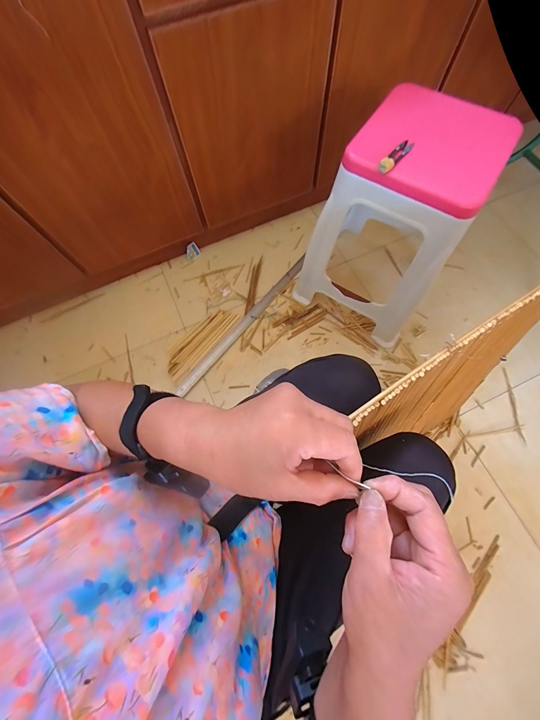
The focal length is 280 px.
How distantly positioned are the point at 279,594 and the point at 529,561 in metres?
0.701

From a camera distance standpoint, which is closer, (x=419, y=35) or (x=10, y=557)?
(x=10, y=557)

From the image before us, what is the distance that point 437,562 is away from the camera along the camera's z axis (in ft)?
0.537

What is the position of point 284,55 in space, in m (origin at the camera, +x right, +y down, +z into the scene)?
(0.030, -0.634, 0.589)

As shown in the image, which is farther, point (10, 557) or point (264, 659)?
point (264, 659)

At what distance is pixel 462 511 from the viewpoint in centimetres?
71.0

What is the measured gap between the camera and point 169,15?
0.463m

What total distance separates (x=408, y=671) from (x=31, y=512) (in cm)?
25.7

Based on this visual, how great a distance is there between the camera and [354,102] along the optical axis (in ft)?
2.477

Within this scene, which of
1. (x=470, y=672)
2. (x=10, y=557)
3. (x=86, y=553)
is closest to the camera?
(x=10, y=557)

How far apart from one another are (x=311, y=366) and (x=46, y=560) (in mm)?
341

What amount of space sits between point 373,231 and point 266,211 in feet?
1.199

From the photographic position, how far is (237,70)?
0.577 m

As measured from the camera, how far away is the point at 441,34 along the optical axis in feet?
2.275

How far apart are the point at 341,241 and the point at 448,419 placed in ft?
2.130

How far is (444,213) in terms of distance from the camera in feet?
1.634

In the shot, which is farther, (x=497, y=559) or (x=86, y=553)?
(x=497, y=559)

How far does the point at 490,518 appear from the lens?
70.1 centimetres

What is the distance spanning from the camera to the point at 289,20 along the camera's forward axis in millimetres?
541

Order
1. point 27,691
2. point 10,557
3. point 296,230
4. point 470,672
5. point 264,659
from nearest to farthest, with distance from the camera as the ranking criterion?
1. point 27,691
2. point 10,557
3. point 264,659
4. point 470,672
5. point 296,230

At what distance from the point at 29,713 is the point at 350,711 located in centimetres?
18.3

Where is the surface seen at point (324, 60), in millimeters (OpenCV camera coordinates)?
(126, -686, 648)

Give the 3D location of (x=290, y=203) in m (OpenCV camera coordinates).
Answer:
(0.069, -0.524, 0.948)
